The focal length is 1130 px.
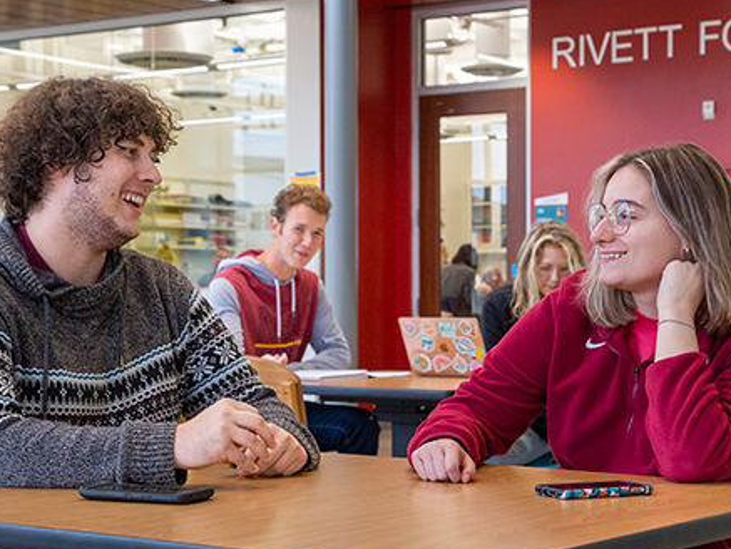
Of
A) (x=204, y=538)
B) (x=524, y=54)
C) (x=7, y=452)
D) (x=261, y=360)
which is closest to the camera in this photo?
(x=204, y=538)

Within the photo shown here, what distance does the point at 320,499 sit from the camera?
1644mm

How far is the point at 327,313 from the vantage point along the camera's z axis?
4.94 meters

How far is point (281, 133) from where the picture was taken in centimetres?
844

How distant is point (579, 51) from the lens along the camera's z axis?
321 inches

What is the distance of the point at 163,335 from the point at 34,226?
0.31m

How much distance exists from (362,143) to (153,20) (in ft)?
6.22

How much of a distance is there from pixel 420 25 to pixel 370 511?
25.2 feet

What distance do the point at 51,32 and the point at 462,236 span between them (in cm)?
379

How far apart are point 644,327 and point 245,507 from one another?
930mm

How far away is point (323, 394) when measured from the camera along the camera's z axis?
13.1 feet

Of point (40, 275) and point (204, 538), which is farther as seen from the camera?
point (40, 275)

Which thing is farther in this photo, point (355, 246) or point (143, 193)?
point (355, 246)

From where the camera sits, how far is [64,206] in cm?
205

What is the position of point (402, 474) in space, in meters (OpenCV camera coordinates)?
(0.06, 0.34, 1.92)

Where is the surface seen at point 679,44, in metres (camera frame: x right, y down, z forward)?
(2.15, -1.58, 7.77)

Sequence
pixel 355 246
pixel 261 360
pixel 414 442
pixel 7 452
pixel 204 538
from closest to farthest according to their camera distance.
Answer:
pixel 204 538 < pixel 7 452 < pixel 414 442 < pixel 261 360 < pixel 355 246

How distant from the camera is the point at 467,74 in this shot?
8655mm

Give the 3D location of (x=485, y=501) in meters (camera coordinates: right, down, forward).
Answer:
(0.17, 0.32, 1.62)

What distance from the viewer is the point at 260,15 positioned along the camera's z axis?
846 cm

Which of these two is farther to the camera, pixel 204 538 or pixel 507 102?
pixel 507 102

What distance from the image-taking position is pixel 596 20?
26.5ft

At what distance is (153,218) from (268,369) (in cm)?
594
